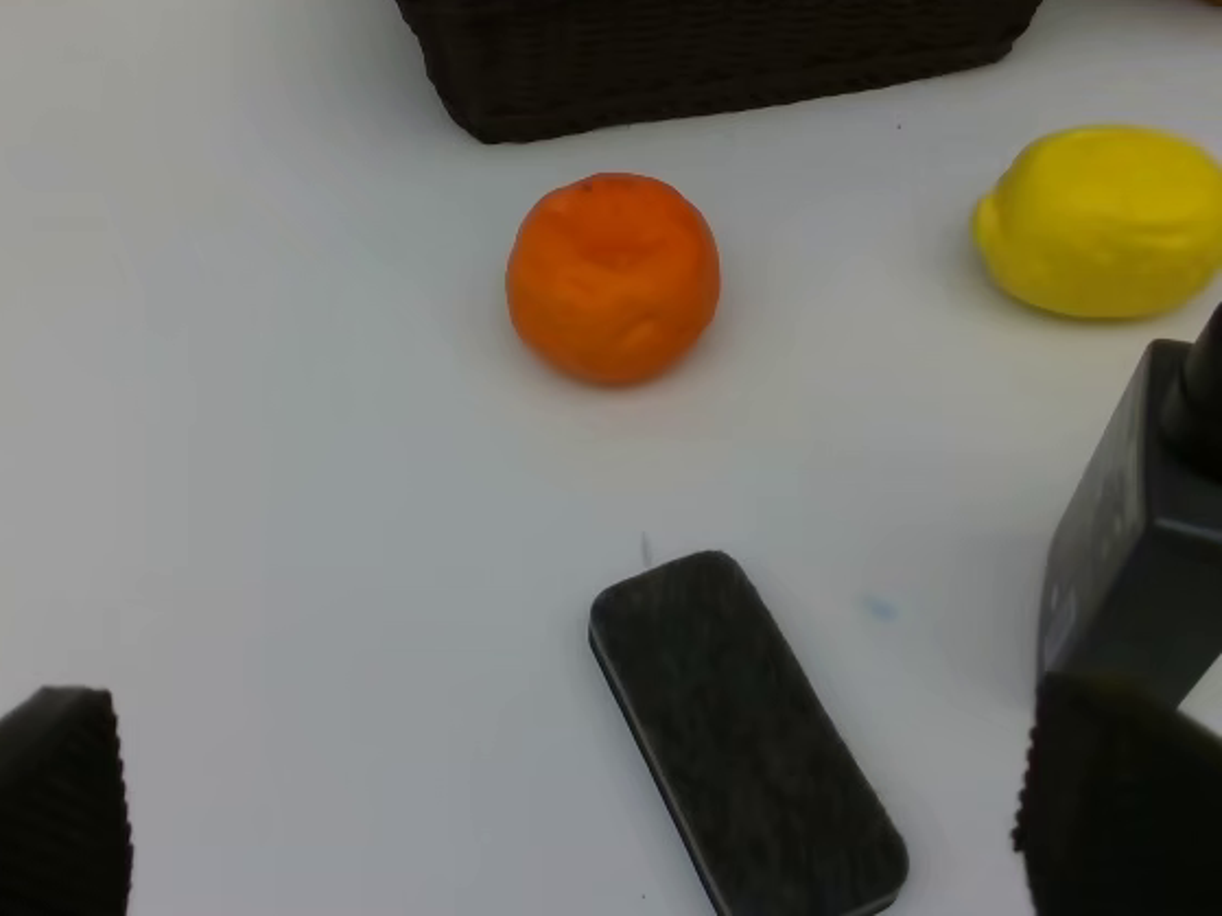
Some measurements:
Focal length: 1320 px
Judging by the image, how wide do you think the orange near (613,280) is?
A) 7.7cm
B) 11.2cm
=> A) 7.7cm
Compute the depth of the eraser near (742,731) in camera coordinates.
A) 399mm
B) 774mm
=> A) 399mm
